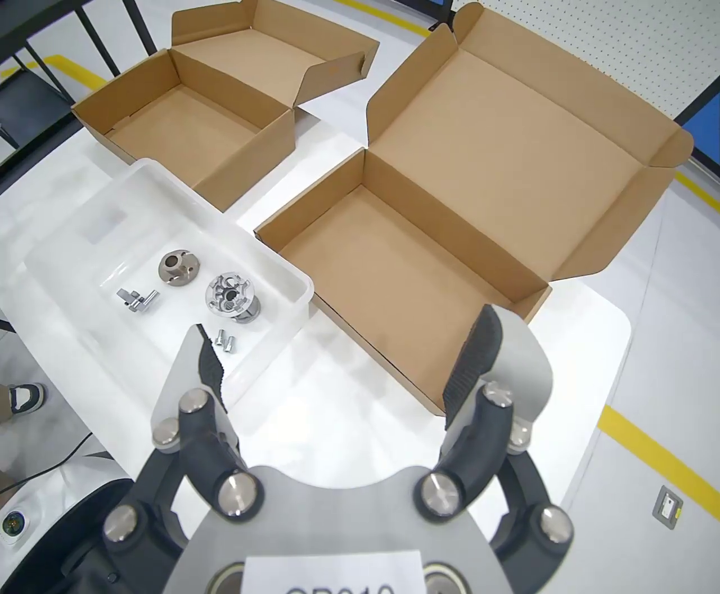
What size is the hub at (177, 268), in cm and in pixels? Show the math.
Physical size ≈ 5.4 cm
Edge pixels: (158, 268), (199, 268)
Apparent size = 199 − 158 = 41 px
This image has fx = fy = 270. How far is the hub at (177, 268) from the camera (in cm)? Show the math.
Depth = focal length × physical size ÷ apparent size = 270 × 5.4 ÷ 41 = 35.6 cm
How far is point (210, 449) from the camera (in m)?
0.07
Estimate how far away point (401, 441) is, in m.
0.33
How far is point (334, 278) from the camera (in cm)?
39.2
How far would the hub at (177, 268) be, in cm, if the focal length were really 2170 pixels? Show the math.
Depth = focal length × physical size ÷ apparent size = 2170 × 5.4 ÷ 41 = 285.8 cm
